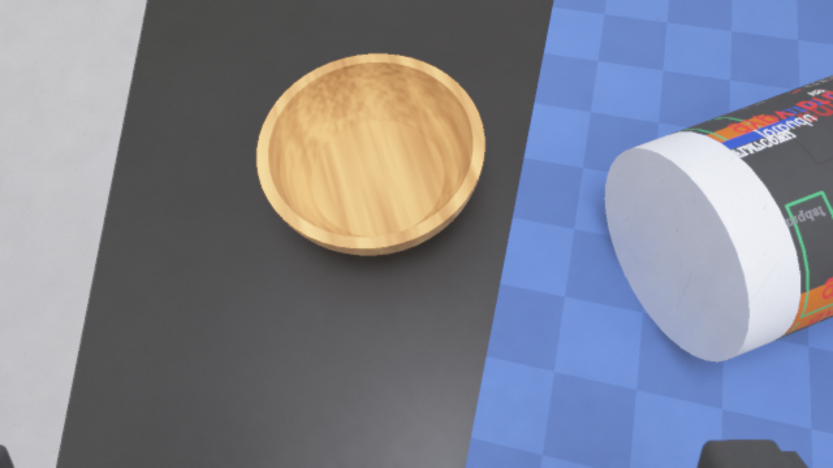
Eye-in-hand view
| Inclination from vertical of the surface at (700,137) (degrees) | 50 |
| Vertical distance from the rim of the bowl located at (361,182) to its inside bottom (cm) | 2 |
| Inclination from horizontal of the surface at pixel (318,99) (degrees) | 72 |
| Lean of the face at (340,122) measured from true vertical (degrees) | 41 |
